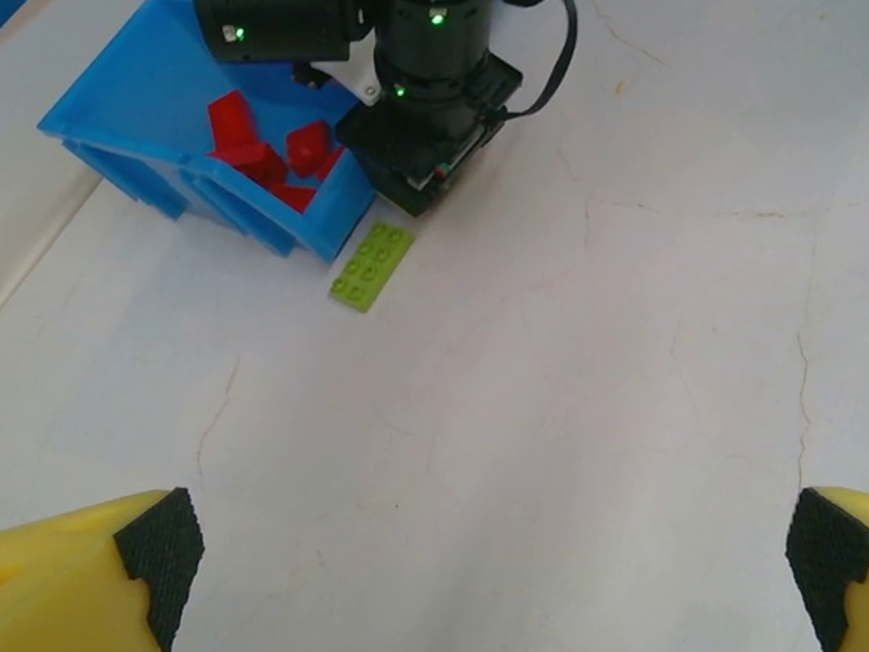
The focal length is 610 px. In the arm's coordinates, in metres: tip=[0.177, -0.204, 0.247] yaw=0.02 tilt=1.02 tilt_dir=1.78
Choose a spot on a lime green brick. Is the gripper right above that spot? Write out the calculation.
Lime green brick: at (363, 278)
Going straight down, the gripper lands at: (638, 610)
Gap right in the picture ≈ -0.154 m
Gap up in the picture ≈ 0.204 m
Picture right, in the arm's axes = (cos(yaw), sin(yaw)) = (cos(0.02), sin(0.02)) = (1.000, 0.020)
Picture up, in the arm's axes = (-sin(yaw), cos(yaw)) = (-0.020, 1.000)
Move = gap right * picture right + gap up * picture up = -0.154 * (1.000, 0.020) + 0.204 * (-0.020, 1.000) = (-0.158, 0.201) m
New position = tip + move = (0.177, -0.204) + (-0.158, 0.201) = (0.019, -0.003) m
Distance to move = sqrt((-0.158)^2 + 0.201^2) = 0.256 m
Lined up (within 0.02 m)? 0.256 >= 0.02, so no
